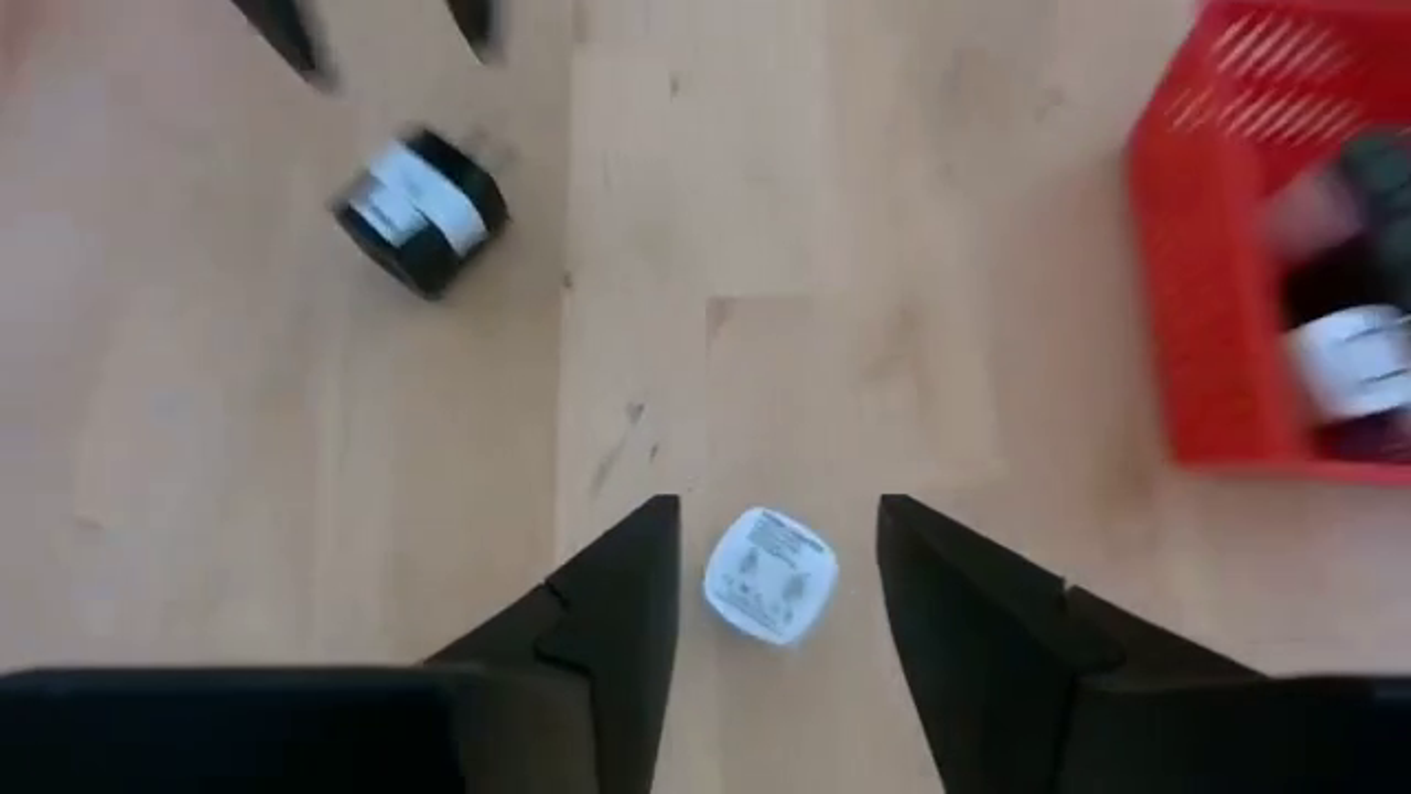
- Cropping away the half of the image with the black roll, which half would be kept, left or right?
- Right
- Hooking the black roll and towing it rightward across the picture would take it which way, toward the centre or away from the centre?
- Toward the centre
